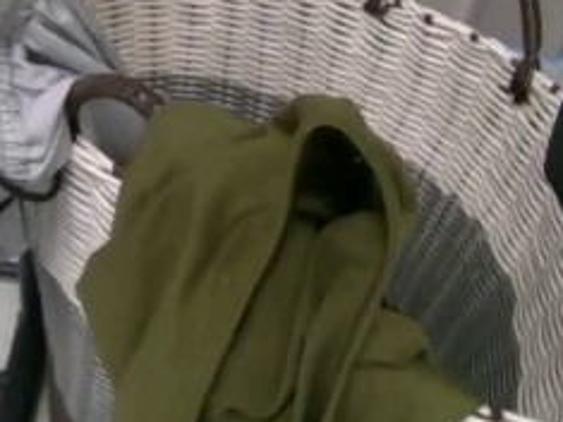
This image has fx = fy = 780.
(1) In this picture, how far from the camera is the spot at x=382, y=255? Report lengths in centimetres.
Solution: It's roughly 32 centimetres from the lens.
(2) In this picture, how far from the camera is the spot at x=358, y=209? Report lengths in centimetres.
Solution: It's roughly 33 centimetres from the lens.
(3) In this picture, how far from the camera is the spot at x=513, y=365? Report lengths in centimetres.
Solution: It's roughly 57 centimetres from the lens.
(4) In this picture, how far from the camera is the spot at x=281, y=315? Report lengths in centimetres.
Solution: It's roughly 33 centimetres from the lens.
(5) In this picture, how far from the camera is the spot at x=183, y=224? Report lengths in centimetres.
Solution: It's roughly 33 centimetres from the lens.
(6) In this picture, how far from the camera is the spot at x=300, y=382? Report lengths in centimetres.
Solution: It's roughly 33 centimetres from the lens.
